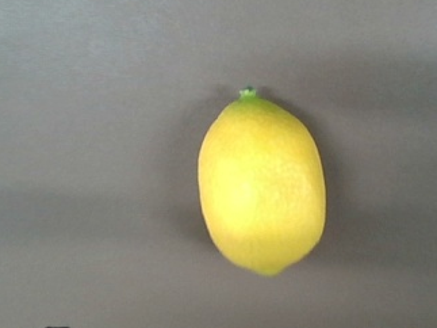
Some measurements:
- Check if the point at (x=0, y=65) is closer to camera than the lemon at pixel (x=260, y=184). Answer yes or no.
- No.
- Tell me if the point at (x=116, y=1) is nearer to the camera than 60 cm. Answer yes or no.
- Yes.
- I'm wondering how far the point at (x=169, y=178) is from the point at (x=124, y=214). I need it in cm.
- Approx. 3.3 cm.
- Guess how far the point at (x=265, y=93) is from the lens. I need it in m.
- Approx. 0.281 m.
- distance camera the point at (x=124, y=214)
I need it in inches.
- Approx. 11.8 in.
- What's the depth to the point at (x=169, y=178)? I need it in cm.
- Approx. 29.4 cm.
